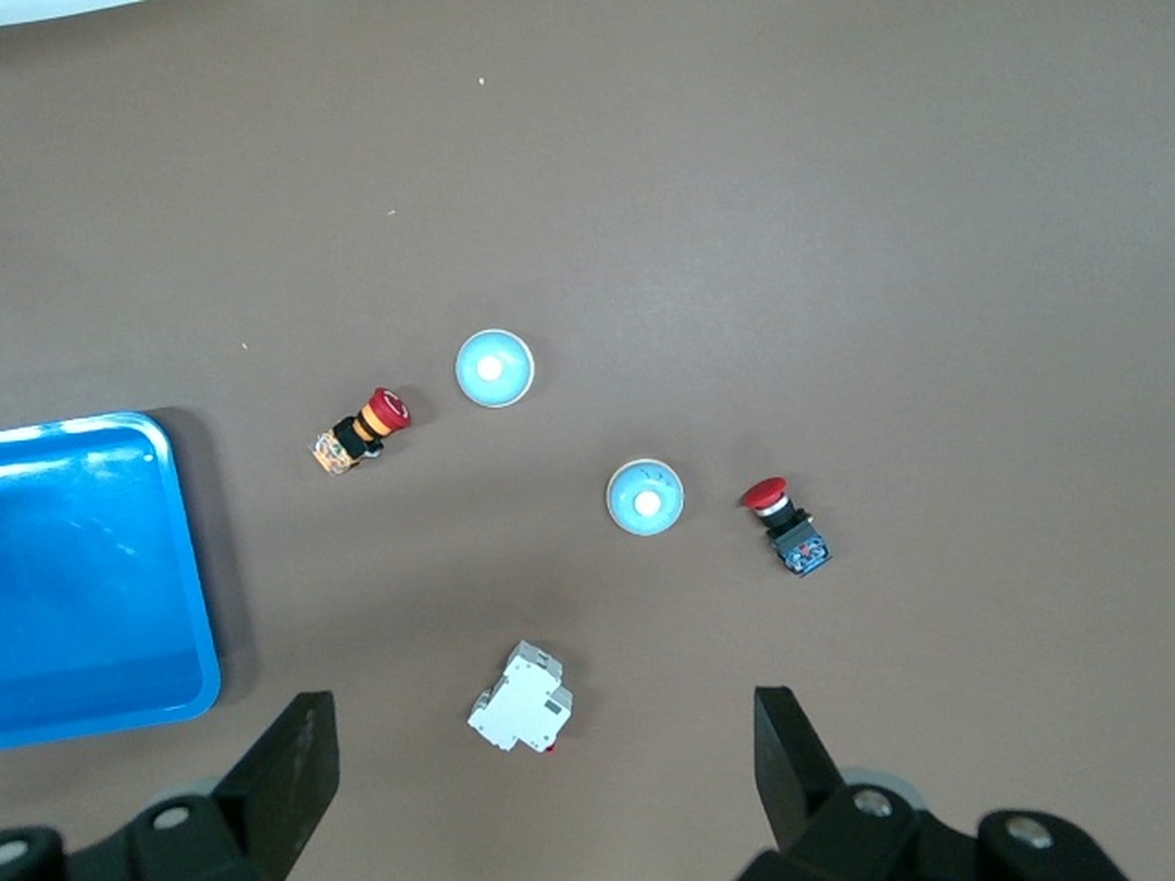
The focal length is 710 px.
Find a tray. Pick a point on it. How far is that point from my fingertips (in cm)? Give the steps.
Where the fingertips would meet: at (545, 702), depth ≈ 16.4 cm
Tray: at (107, 650), depth ≈ 61.6 cm
Forward = object depth - fingertip depth = 61.6 - 16.4 = 45.2 cm
Right of the fingertips ≈ -41.3 cm
Down from the fingertips ≈ 12.2 cm
Total distance = √(forward² + right² + down²) = √(45.2² + (-41.3)² + 12.2²) = 62.4 cm
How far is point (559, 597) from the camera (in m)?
0.609
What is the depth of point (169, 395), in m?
0.595
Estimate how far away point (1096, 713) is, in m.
0.611
